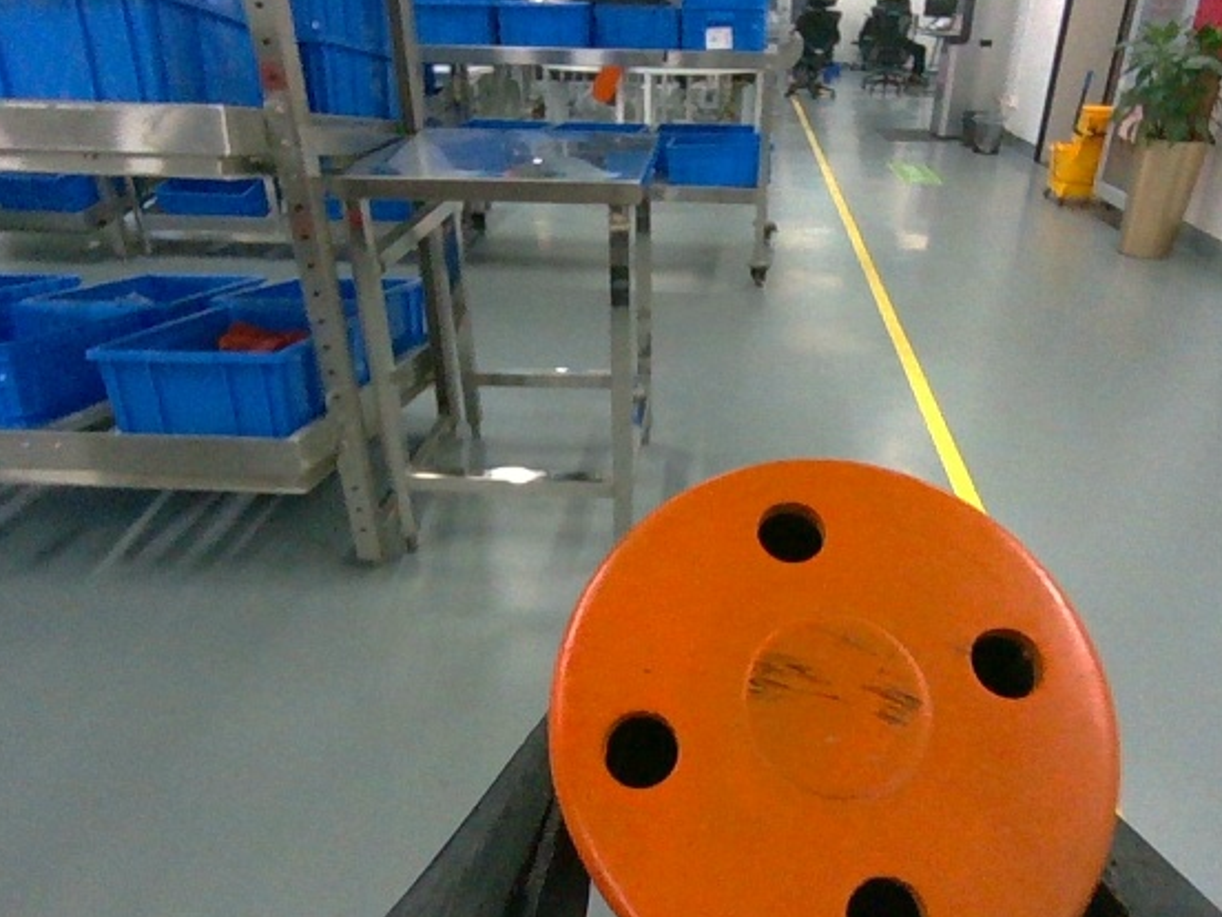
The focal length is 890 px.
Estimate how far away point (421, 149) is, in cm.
183.8
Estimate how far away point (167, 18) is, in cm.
130.8
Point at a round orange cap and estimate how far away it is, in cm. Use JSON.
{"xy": [833, 729], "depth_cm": 6.7}
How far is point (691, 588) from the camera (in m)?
0.070
